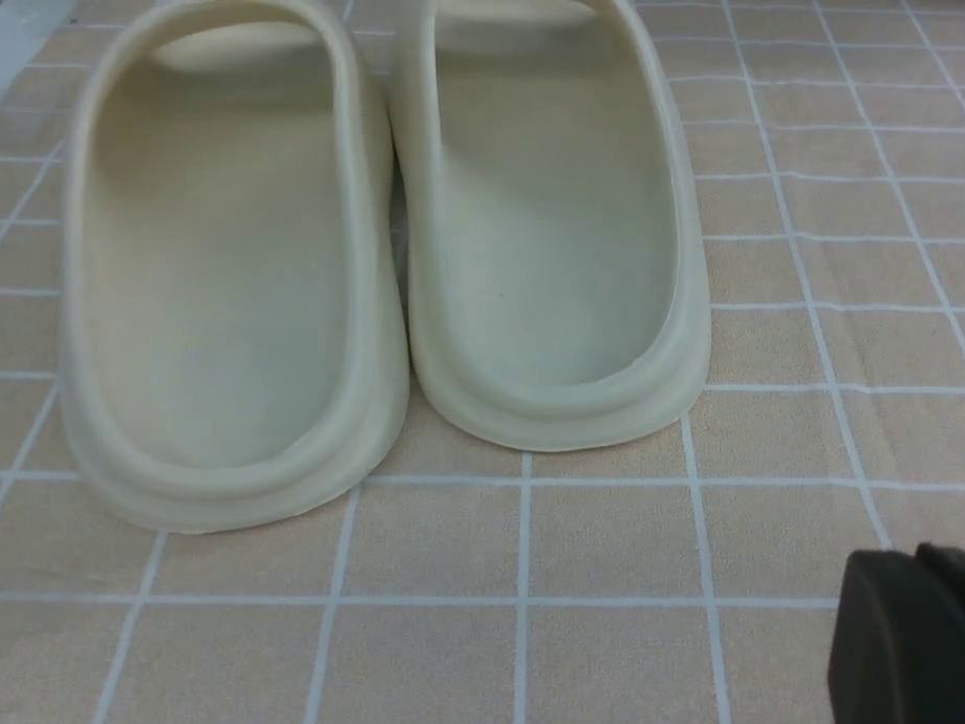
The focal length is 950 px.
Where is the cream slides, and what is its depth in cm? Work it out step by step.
Position in the image: (547, 210)
Endpoints: (409, 231), (697, 208)
Span in pixels = sqrt((697 - 409)**2 + (231 - 208)**2) = 289 px
Actual span ~ 9.4 cm
Distance from the camera = focal length * actual span / span in pixels = 950 * 9.4 / 289 = 30.9 cm
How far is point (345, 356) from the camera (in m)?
0.268
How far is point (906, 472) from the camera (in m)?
0.283
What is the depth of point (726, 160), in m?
0.411
